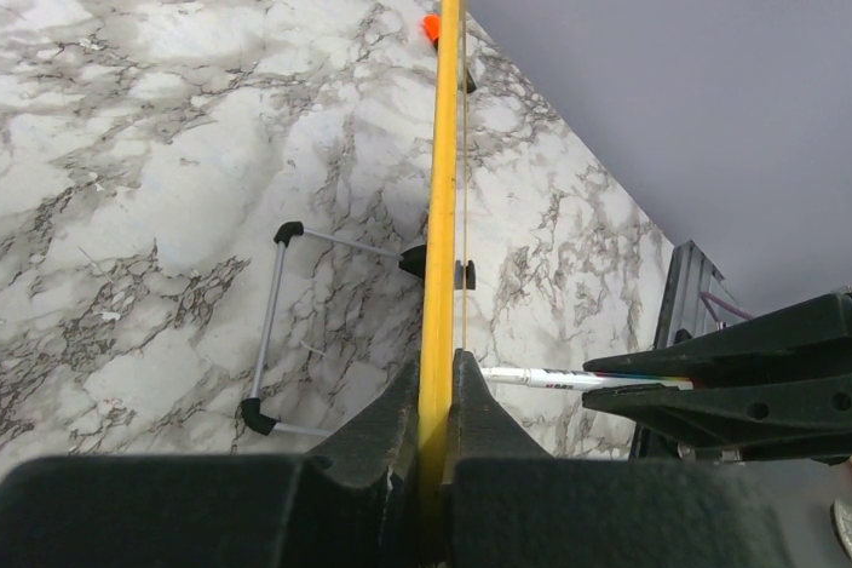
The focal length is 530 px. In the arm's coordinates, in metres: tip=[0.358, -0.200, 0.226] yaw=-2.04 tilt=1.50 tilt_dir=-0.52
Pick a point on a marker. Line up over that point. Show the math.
Marker: at (581, 380)
Where the gripper would land: (236, 509)
Offset right in the picture ≈ 0.120 m
Offset up in the picture ≈ 0.050 m
Picture right, in the arm's axes = (cos(yaw), sin(yaw)) = (cos(-2.04), sin(-2.04)) = (-0.452, -0.892)
Picture up, in the arm's axes = (-sin(yaw), cos(yaw)) = (0.892, -0.452)
Move = offset right × picture right + offset up × picture up = 0.120 × (-0.452, -0.892) + 0.050 × (0.892, -0.452) = (-0.010, -0.130) m
Goal = tip + move = (0.358, -0.200) + (-0.010, -0.130) = (0.348, -0.330) m
Distance to move = √((-0.010)² + (-0.130)²) = 0.130 m
Already lined up (within 0.02 m)? 0.130 ≥ 0.02, so no
